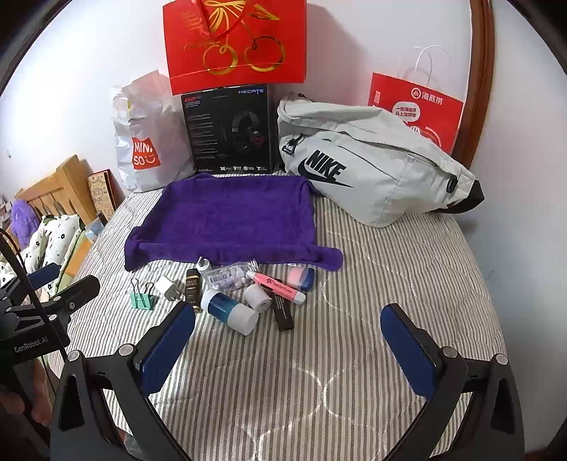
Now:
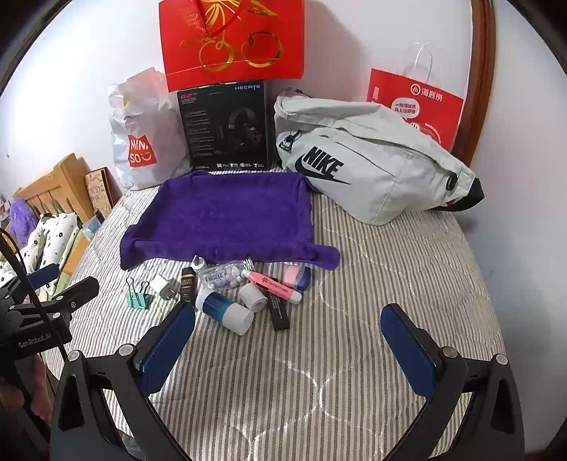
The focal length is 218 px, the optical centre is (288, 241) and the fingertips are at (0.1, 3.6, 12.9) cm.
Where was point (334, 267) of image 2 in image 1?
[337, 268]
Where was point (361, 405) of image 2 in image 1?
[365, 404]
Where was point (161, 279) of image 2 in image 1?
[165, 280]
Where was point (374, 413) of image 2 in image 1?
[378, 411]
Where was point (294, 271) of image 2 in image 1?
[298, 273]
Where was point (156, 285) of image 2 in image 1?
[161, 287]
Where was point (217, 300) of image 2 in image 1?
[222, 300]
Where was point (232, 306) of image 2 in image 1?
[237, 307]
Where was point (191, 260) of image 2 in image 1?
[196, 261]
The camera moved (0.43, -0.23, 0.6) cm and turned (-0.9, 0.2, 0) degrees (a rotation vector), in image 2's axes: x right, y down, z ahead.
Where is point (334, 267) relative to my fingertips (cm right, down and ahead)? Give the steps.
Match in image 1: (337, 268)
Lens distortion: small
With the camera's turn undone = (337, 268) rotated by (0.9, -0.2, 0) degrees = (336, 265)
Parallax in x = 336 − 334 = 2 px, too small to triangulate
Depth ≈ 32.6 cm
Right of the camera ≈ 7.0 cm
Down from the camera ≈ 4.0 cm
From the fingertips = (right, down, depth) − fingertips = (7.0, 4.0, 32.6) − (0.1, 3.6, 12.9) = (6.9, 0.4, 19.7) cm
Would closing now pinch that exact spot? no
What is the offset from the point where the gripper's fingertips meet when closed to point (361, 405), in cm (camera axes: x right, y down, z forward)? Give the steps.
Match in image 1: (365, 404)
Lens distortion: too large to triangulate
Depth ≈ 19.9 cm
Right of the camera ≈ 8.9 cm
Down from the camera ≈ 20.0 cm
From the fingertips = (right, down, depth) − fingertips = (8.9, 20.0, 19.9) − (0.1, 3.6, 12.9) = (8.8, 16.4, 7.0) cm
Would closing now pinch that exact spot? no
